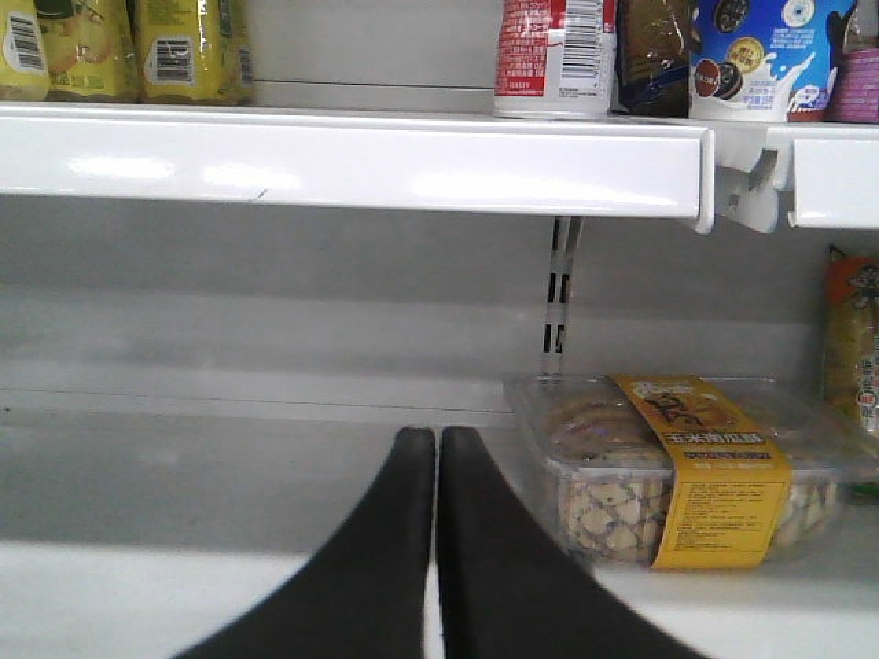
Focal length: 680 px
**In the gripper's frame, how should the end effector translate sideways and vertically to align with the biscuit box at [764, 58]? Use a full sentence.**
In gripper coordinates, pointing the fingers straight at the biscuit box at [764, 58] calls for a shift of 155 mm right and 65 mm up.

